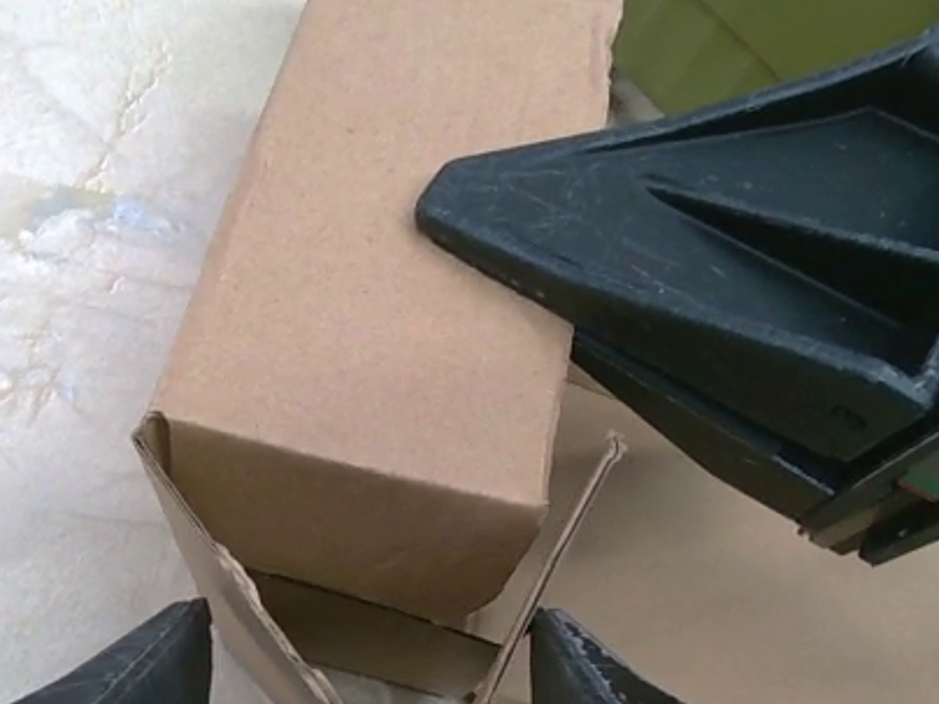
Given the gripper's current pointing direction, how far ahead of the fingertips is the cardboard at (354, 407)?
~1.6 centimetres

